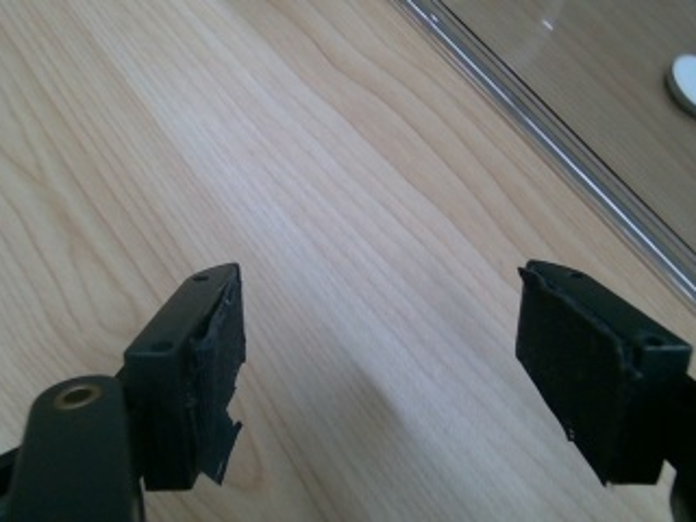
Operator: Estimate, in the real 3D scene, the distance from the spot at (66, 277) to the spot at (533, 444). I need it in cm. Roughly is fine. Use a full sentence.
Robot: From the spot at (66, 277) to the spot at (533, 444) it is 14 cm.
Operator: Do you think the spot at (533, 444) or the spot at (401, 140) is closer to the camera? Use a full sentence.
Robot: Depth-wise, of the spot at (533, 444) and the spot at (401, 140), the nearer is the spot at (533, 444).
Operator: Is it the spot at (492, 42) or the spot at (560, 388) that's closer to the camera? Use a full sentence.
Robot: Of the two, the spot at (492, 42) and the spot at (560, 388), the one nearest the camera is the spot at (560, 388).
Operator: Camera-to-spot at (66, 277) range (cm)? Roughly is fine. Use a full sentence.
Robot: The camera sees the spot at (66, 277) at a depth of 12 cm.
Operator: I want to know how far the spot at (144, 357) is from the camera. I need it in cm. Roughly is fine. Use a full sentence.
Robot: From the viewpoint of this photo, the spot at (144, 357) is 6 cm away.
